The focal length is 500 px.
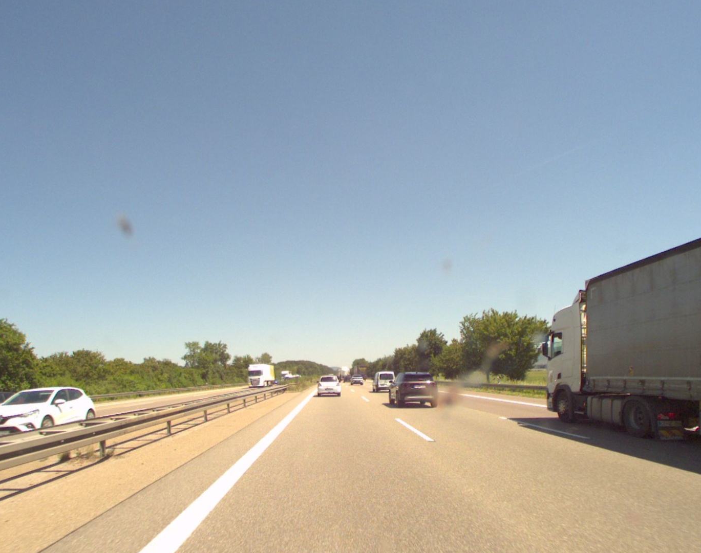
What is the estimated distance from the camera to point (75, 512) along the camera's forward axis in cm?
513

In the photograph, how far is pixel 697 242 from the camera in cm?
1032

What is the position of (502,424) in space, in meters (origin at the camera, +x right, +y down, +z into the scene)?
(4.50, 4.37, 14.44)

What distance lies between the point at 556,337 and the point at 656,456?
6.91 meters

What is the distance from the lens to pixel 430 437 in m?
11.5

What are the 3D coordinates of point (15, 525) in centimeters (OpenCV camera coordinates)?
(-351, 254, 464)

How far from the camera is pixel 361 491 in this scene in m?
6.05

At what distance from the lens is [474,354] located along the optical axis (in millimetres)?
60574

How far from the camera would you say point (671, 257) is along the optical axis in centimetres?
1107

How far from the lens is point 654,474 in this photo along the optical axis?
718cm

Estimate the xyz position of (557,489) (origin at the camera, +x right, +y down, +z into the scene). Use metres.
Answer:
(2.68, 2.73, 6.18)

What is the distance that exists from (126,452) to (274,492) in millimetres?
5058

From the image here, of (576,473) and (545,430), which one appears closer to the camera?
(576,473)

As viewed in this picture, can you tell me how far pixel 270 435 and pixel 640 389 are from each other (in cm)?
887

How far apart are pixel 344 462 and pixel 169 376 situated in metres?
74.5

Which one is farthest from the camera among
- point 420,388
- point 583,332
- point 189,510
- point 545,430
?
point 420,388

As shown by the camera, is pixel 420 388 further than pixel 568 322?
Yes

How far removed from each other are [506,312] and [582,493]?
2008 inches

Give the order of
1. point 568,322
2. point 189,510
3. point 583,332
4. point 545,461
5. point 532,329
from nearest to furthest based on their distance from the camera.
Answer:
point 189,510, point 545,461, point 583,332, point 568,322, point 532,329

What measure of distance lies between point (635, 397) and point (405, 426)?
594 cm

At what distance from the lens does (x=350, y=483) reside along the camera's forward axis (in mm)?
6530

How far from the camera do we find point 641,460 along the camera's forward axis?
8.29 meters

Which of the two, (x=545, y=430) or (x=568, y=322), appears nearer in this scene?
(x=545, y=430)
